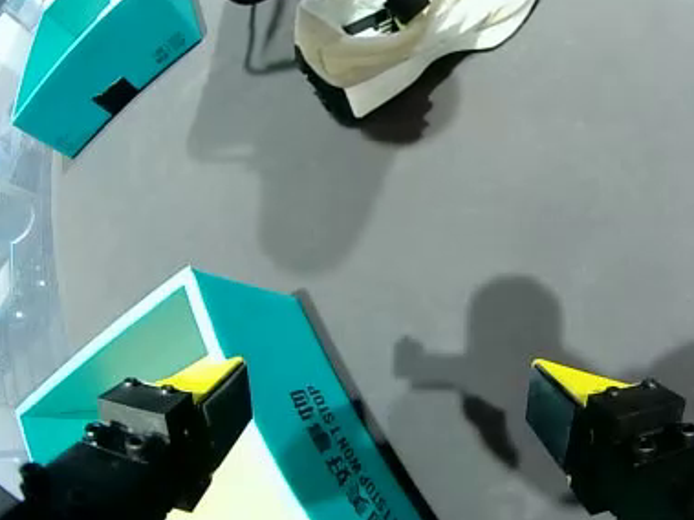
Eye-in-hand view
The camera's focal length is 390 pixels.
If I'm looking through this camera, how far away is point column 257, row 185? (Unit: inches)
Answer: Approximately 14.7 in.
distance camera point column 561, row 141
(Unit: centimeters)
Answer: Approximately 28.8 cm.
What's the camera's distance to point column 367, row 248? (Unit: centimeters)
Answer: Approximately 32.6 cm.
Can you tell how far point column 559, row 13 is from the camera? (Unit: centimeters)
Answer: Approximately 30.7 cm.
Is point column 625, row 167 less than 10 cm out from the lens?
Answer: No.
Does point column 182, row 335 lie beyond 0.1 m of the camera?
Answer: Yes.
